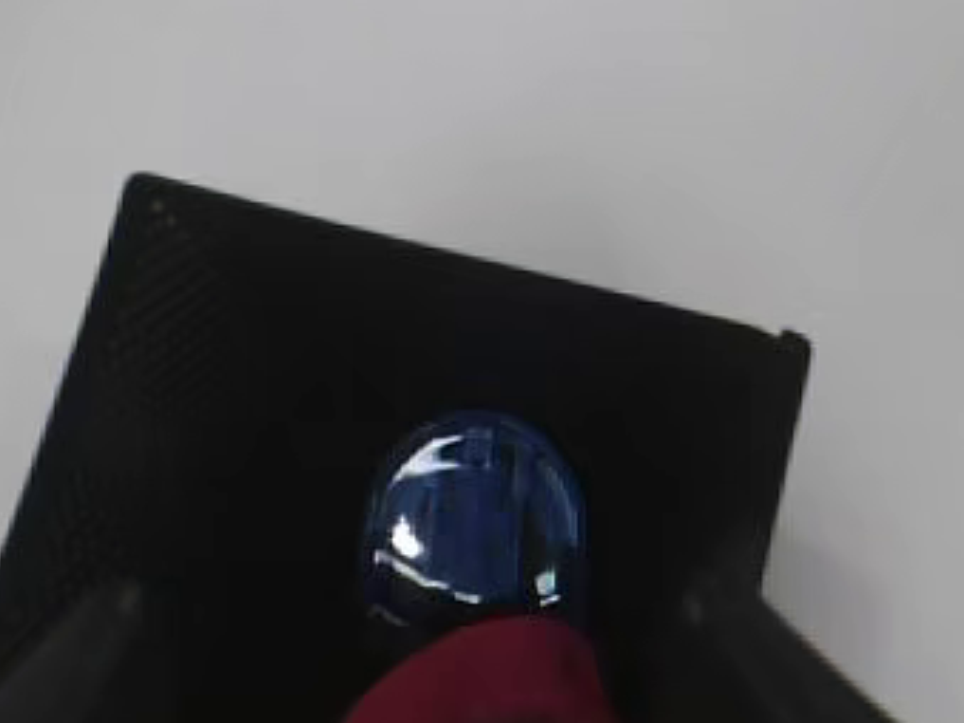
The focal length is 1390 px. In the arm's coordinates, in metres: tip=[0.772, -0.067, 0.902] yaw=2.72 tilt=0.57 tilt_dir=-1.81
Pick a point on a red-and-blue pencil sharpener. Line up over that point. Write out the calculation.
Red-and-blue pencil sharpener: pixel (473, 681)
Where the gripper would land: (406, 611)
Error right in the picture ~ 0.006 m
Error up in the picture ~ -0.005 m
Picture right, in the arm's axes = (cos(yaw), sin(yaw)) = (cos(2.72), sin(2.72)) = (-0.912, 0.409)
Picture up, in the arm's axes = (-sin(yaw), cos(yaw)) = (-0.409, -0.912)
Move = error right * picture right + error up * picture up = 0.006 * (-0.912, 0.409) + (-0.005) * (-0.409, -0.912) = (-0.003, 0.007) m
New position = tip + move = (0.772, -0.067) + (-0.003, 0.007) = (0.769, -0.060) m
Length of the move = sqrt((-0.003)**2 + 0.007**2) = 0.008 m
Lined up before moving (within 0.02 m)? 0.008 < 0.02, so yes
